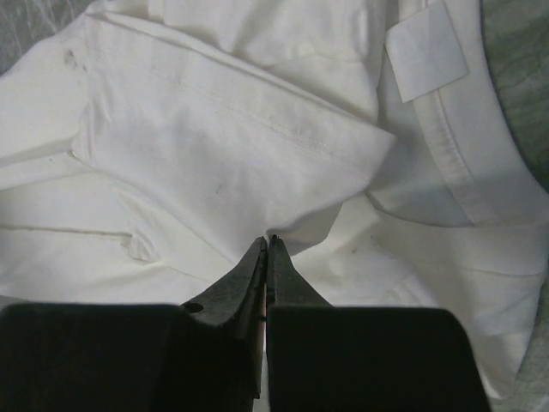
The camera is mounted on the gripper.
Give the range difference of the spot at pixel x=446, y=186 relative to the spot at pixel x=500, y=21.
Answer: about 2.8cm
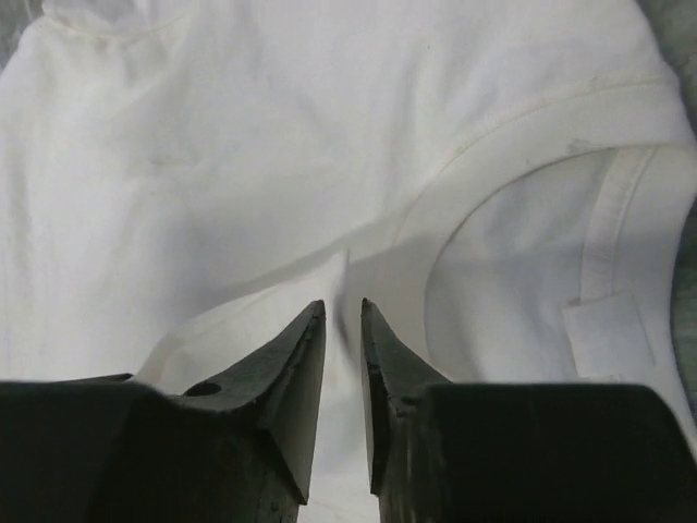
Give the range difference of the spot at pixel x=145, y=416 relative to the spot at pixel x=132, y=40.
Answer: about -21.9cm
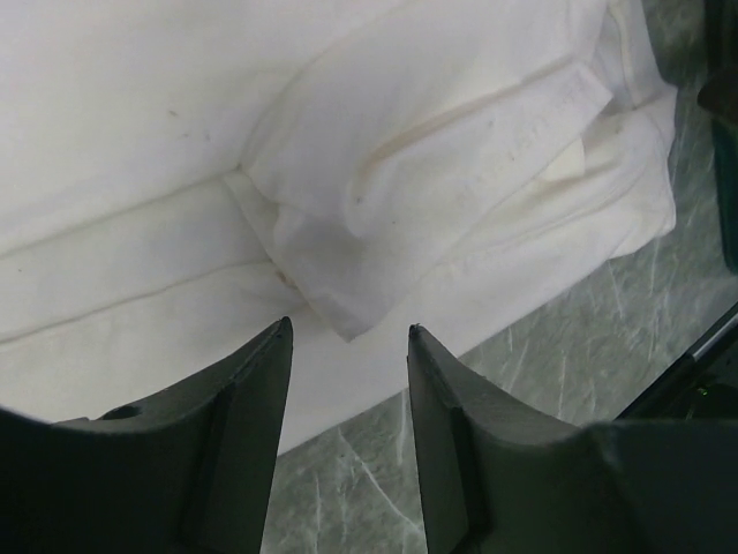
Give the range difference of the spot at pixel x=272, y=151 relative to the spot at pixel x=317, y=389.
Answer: about -4.5cm
